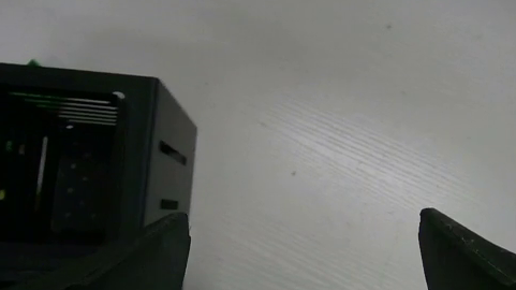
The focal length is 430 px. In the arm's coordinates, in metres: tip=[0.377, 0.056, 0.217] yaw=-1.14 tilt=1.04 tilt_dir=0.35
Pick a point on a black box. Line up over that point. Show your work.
Black box: pixel (84, 154)
Where the gripper would land: (281, 229)
Error right in the image ~ -0.152 m
Error up in the image ~ 0.058 m
Image right, in the arm's axes = (cos(yaw), sin(yaw)) = (cos(-1.14), sin(-1.14)) = (0.418, -0.909)
Image up, in the arm's axes = (-sin(yaw), cos(yaw)) = (0.909, 0.418)
Move = error right * image right + error up * image up = -0.152 * (0.418, -0.909) + 0.058 * (0.909, 0.418) = (-0.011, 0.162) m
Goal = tip + move = (0.377, 0.056) + (-0.011, 0.162) = (0.366, 0.218) m
Length of the move = sqrt((-0.011)**2 + 0.162**2) = 0.162 m
Lined up to begin with (within 0.02 m)? 0.162 >= 0.02, so no
